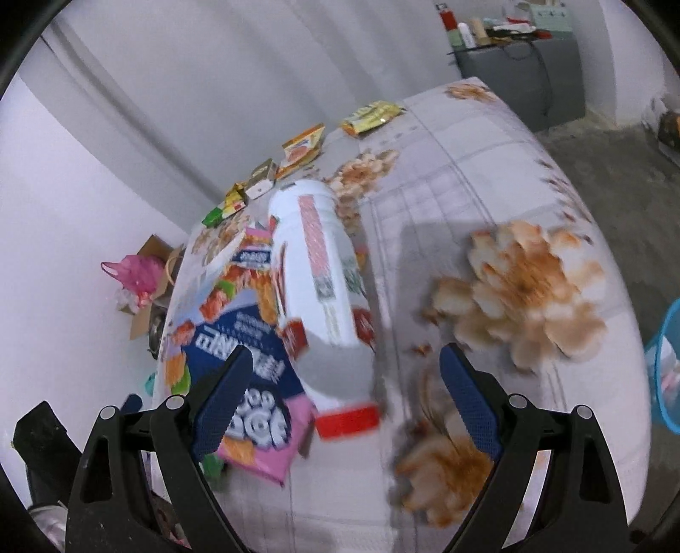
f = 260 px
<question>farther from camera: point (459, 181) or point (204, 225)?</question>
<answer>point (204, 225)</answer>
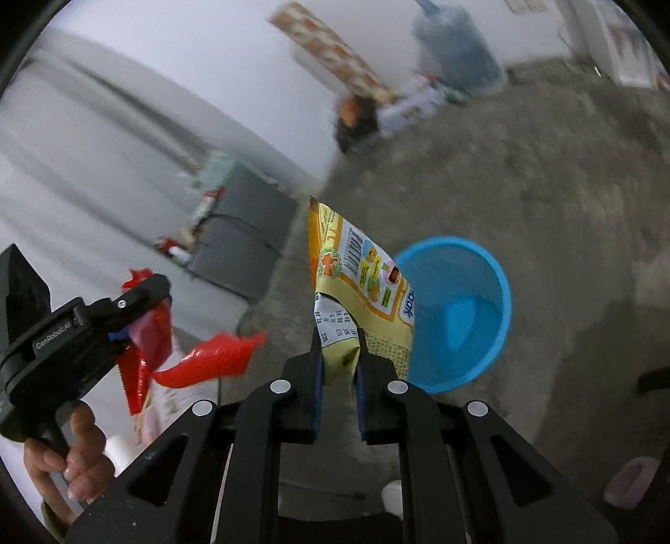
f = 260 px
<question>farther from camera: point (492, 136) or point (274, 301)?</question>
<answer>point (274, 301)</answer>
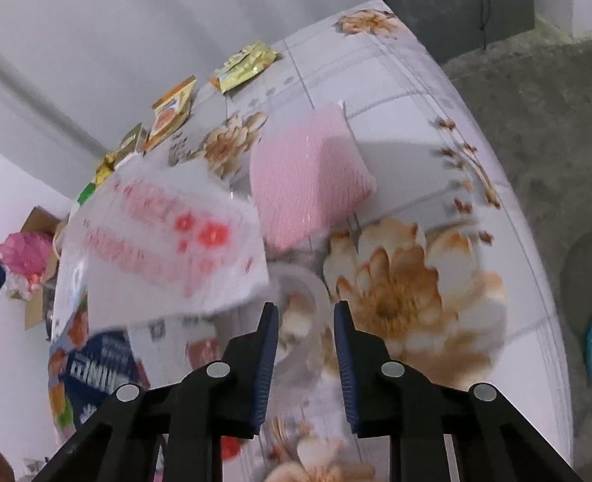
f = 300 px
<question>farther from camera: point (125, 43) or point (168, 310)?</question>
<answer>point (125, 43)</answer>
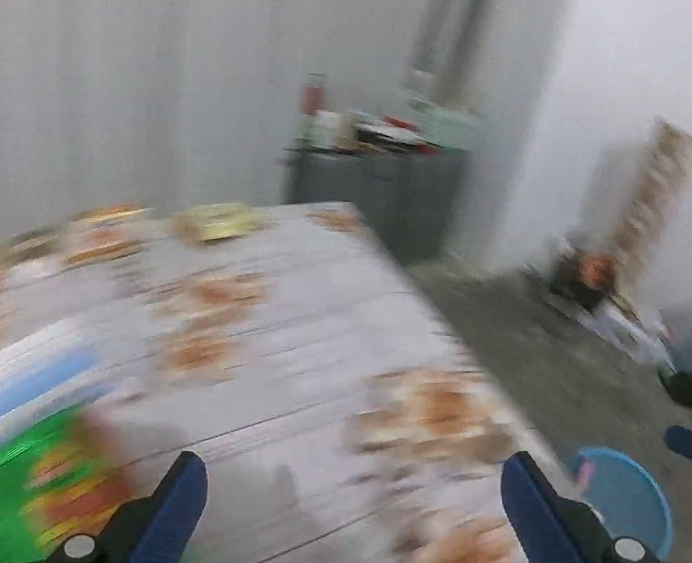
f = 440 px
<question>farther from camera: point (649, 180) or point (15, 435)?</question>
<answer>point (649, 180)</answer>
